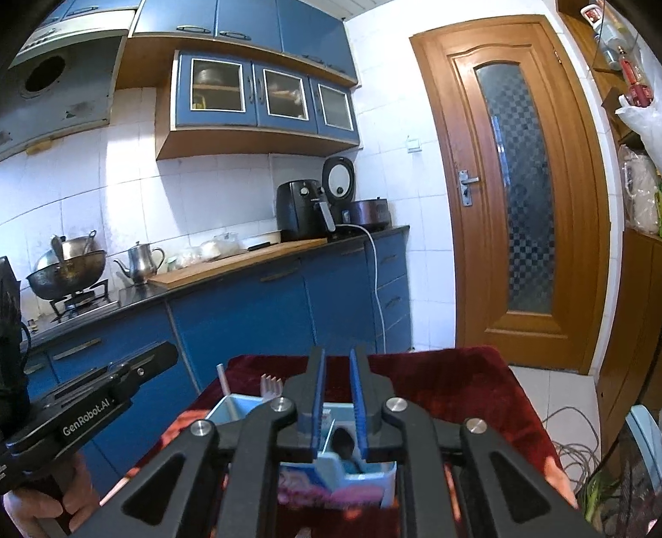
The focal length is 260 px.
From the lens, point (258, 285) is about 785 millimeters away.
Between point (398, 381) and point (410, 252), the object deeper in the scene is point (410, 252).
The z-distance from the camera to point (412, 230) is 1432 millimeters.
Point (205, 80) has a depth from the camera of 774 millimeters.
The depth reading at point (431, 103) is 1124 millimeters.
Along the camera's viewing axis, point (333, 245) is 987 millimeters out.
